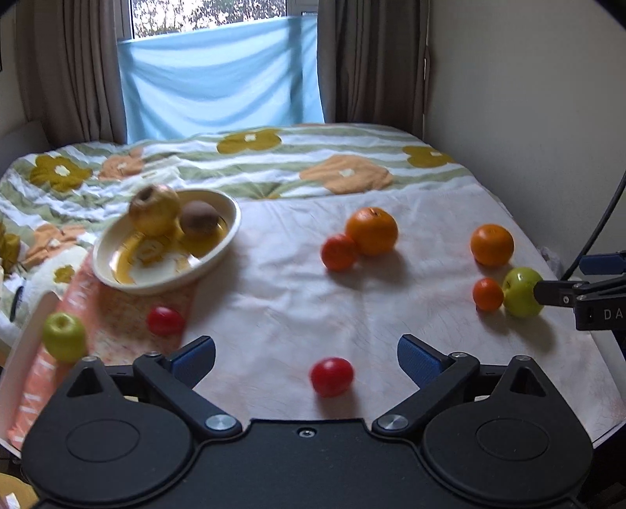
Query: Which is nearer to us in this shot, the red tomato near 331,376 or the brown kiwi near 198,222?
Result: The red tomato
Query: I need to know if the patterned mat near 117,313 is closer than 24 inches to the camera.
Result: Yes
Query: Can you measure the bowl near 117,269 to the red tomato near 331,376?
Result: 11 inches
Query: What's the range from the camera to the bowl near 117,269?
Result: 12 inches
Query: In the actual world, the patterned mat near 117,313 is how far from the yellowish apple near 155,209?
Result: 5 inches
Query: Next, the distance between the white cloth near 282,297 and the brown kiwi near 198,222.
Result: 6 inches
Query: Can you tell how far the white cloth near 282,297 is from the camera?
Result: 11 inches
